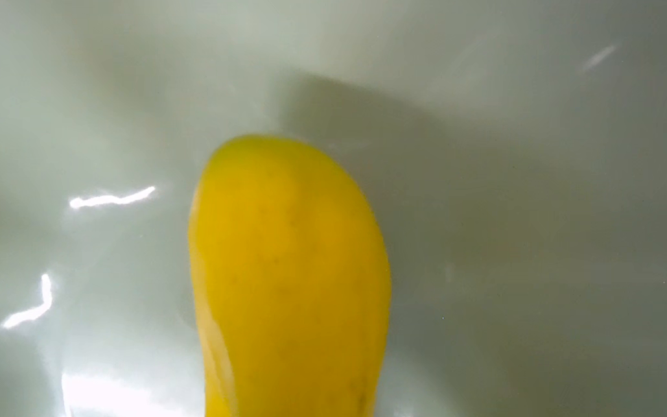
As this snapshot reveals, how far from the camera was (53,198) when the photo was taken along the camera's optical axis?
0.333 ft

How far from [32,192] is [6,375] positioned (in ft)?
0.159

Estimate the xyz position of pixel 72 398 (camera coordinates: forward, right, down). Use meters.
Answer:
(0.114, -0.071, 0.048)

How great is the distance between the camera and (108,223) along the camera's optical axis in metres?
0.106

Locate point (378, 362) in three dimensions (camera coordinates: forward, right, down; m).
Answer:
(0.082, 0.008, 0.026)

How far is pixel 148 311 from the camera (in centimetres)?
11.0

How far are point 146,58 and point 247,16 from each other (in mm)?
25

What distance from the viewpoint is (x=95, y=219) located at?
0.105 m

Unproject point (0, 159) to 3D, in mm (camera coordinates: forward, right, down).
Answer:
(94, -76, -10)

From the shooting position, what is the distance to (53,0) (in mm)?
75

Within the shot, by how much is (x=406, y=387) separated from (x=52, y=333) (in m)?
0.094

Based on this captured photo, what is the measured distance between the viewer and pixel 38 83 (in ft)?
0.283

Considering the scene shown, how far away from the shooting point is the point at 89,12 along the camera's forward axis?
7.7 cm

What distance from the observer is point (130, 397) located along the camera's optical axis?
0.115 m

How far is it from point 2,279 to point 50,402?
34 mm

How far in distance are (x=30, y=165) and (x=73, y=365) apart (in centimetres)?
5.1

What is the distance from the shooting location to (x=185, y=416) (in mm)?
117
